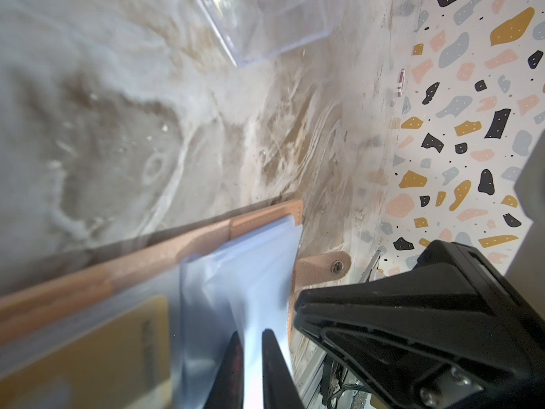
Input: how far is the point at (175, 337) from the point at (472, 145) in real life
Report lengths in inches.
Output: Somewhere around 26.1 inches.
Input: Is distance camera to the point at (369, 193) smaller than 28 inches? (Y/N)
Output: Y
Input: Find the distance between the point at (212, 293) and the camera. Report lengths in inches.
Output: I'd say 3.2 inches.
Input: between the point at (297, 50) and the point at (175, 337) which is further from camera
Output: The more distant is the point at (297, 50).
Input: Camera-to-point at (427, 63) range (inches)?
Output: It's about 21.6 inches away.
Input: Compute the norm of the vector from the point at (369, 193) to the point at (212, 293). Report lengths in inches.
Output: The distance is about 12.3 inches.
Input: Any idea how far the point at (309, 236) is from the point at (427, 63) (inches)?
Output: 22.7 inches
